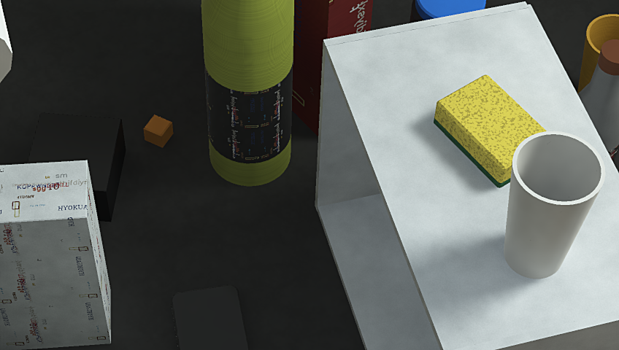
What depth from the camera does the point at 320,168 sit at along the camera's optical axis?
1.325 m

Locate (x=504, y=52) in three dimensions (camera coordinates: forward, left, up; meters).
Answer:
(1.180, -0.175, 0.110)

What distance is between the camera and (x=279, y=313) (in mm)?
1309

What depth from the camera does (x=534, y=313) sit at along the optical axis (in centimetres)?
101.8

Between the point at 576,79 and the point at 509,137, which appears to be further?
the point at 576,79

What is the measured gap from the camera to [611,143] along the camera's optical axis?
128.7 centimetres

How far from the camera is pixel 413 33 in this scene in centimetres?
119.1

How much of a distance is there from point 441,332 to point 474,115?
197 mm

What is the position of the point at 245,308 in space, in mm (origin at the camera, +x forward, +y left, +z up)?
(1312, 64, -133)

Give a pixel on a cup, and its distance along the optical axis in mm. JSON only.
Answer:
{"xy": [540, 218], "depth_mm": 960}

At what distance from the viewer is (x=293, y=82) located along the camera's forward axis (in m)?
1.425

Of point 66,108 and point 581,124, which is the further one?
point 66,108

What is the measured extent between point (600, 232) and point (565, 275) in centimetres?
5.3

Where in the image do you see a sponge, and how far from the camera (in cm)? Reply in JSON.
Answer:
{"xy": [485, 126], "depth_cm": 109.2}

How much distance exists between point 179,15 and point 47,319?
46.0 cm

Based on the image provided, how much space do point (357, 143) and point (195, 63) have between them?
283 mm

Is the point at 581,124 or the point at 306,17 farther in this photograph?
the point at 306,17

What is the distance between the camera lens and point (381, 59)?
117.2 centimetres

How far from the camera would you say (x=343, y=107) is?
125.7 centimetres
